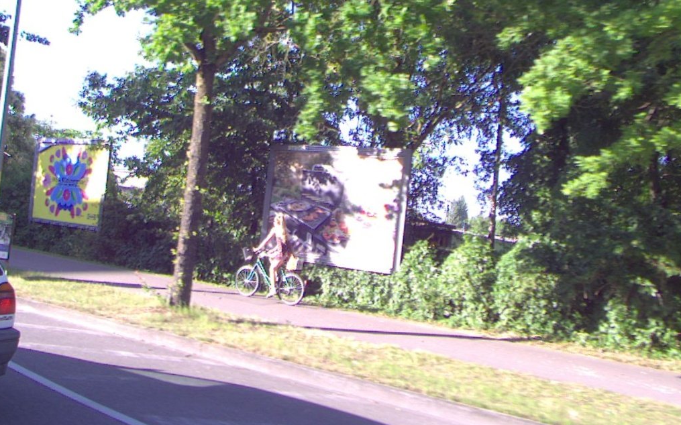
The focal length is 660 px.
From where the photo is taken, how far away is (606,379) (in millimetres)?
9791

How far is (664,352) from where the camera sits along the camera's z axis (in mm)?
12499

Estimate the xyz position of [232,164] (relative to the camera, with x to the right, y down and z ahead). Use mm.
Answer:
(-2921, -1238, 17572)

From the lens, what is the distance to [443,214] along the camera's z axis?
27.2m

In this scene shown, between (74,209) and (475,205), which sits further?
(74,209)

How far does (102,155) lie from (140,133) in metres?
1.75

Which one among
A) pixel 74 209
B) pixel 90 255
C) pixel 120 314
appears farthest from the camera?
pixel 74 209

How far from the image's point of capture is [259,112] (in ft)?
57.9

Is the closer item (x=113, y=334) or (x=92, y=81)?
(x=113, y=334)

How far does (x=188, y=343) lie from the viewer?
26.6ft

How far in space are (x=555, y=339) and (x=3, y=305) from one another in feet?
35.6

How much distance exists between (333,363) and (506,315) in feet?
20.5

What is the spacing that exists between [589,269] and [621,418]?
18.5ft

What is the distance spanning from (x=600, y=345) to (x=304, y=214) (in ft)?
24.4

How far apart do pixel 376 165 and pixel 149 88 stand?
6.19 m

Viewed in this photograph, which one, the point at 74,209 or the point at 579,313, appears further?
the point at 74,209

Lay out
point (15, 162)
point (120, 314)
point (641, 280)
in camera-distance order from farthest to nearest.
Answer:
point (15, 162), point (641, 280), point (120, 314)

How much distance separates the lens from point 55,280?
500 inches

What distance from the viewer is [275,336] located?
9721mm

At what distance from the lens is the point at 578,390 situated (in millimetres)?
8603

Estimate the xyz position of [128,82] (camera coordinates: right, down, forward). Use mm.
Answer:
(-5426, -3196, 16571)

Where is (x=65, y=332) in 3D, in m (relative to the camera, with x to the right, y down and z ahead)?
(-3.55, 1.49, 8.17)

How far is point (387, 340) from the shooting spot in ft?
35.5
